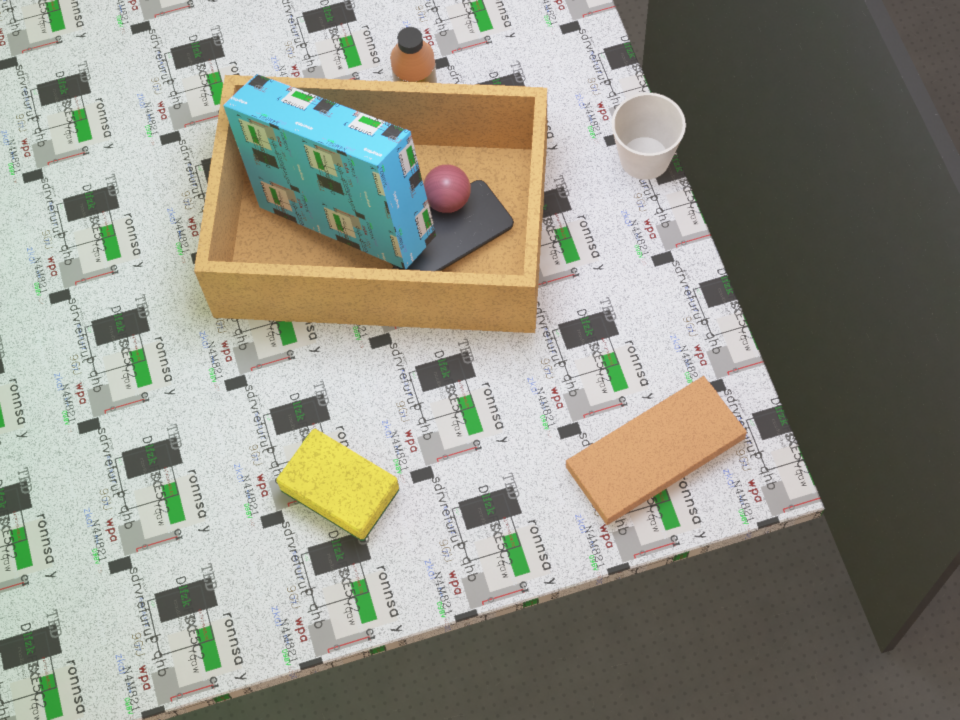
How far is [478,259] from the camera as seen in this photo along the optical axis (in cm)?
196.3

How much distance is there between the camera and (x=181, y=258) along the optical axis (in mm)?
1980

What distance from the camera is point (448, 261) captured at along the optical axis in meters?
1.939

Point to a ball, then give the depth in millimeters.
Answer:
[447, 188], 1914 millimeters

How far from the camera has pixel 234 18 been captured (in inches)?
83.51

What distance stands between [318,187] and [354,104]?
0.466 ft

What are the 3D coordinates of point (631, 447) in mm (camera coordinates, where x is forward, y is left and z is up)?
(1837, -169, -97)

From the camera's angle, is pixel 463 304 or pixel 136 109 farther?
pixel 136 109

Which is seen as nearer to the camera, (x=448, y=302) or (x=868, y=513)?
(x=448, y=302)

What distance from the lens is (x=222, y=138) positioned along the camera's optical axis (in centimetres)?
190.7

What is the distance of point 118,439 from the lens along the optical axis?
1887 millimetres

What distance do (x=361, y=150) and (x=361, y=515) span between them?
396 millimetres

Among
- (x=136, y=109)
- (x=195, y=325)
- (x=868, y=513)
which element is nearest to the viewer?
(x=195, y=325)

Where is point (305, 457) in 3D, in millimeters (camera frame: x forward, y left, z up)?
(1833, 194, -108)

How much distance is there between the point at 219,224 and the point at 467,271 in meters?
0.295

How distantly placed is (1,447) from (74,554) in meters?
0.161

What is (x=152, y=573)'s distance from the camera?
182.0 cm

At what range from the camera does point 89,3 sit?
213.8cm

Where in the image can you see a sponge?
(338,484)
